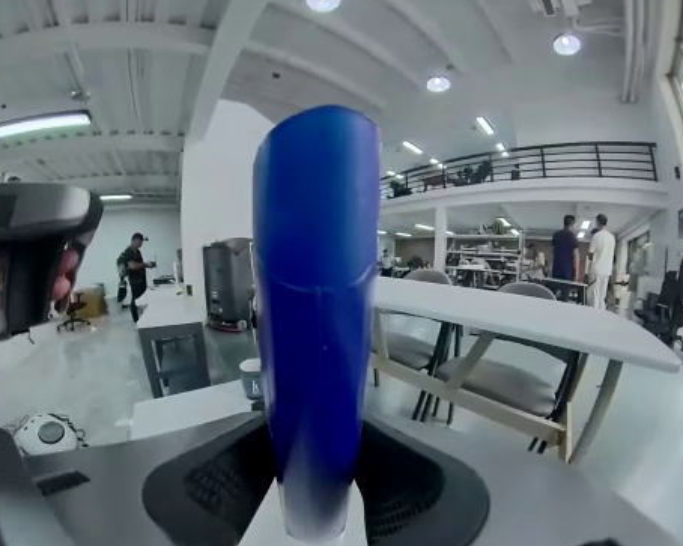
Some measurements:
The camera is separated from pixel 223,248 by two hundred twenty-six centimetres.
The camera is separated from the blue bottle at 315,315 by five centimetres.
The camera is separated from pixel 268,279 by six centimetres.
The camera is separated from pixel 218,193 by two hundred eighty-one centimetres.
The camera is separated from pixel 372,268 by six centimetres.
